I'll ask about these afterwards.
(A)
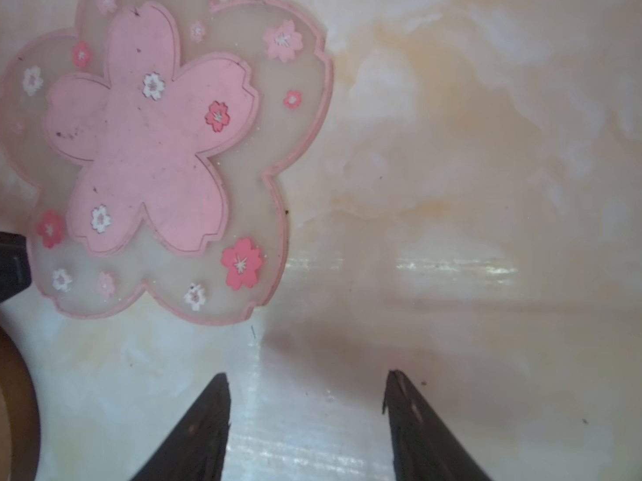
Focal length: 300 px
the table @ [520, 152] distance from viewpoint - 9.9cm.
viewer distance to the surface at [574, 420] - 10.0cm.
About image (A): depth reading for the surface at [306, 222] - 11.0cm.
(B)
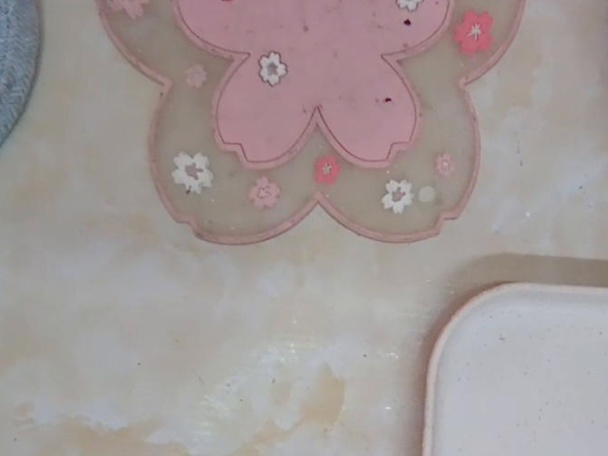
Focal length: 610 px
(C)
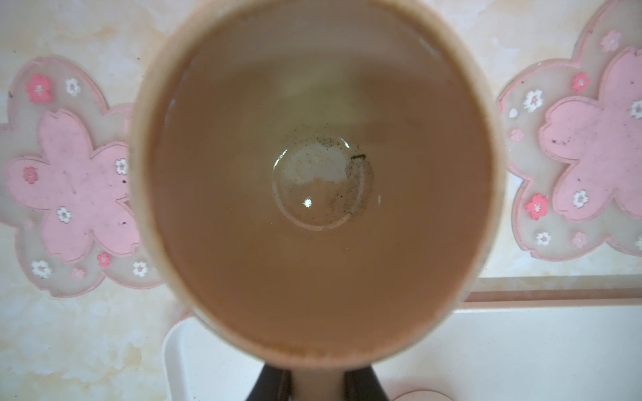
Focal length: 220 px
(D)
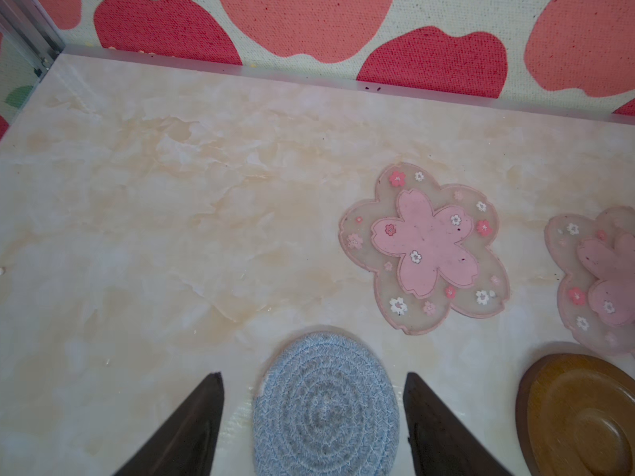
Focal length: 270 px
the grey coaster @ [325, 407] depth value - 19.7cm.
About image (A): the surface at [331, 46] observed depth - 10.6cm.
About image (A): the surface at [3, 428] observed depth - 12.2cm.
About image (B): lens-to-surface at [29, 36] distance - 24.1cm.
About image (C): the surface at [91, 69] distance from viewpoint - 14.4cm.
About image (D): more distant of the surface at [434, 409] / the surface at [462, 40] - The surface at [462, 40].
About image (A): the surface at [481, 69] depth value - 10.0cm.
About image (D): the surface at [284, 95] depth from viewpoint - 30.6cm.
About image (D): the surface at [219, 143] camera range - 27.8cm.
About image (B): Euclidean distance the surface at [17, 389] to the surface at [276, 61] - 14.4cm.
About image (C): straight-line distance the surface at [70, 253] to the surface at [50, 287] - 3.5cm.
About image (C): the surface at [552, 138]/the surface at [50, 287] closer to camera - The surface at [552, 138].
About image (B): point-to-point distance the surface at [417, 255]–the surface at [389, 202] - 2.1cm.
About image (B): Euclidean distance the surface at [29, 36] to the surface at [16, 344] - 10.1cm.
